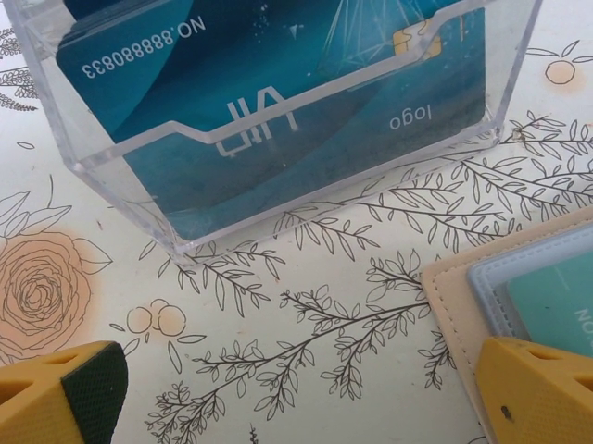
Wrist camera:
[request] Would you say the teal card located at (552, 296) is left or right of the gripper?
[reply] Right.
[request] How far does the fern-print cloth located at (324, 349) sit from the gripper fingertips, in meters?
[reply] 0.013 m.
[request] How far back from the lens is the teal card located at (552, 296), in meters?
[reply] 0.093 m.
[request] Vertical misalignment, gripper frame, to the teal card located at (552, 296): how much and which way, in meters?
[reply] 0.014 m up.
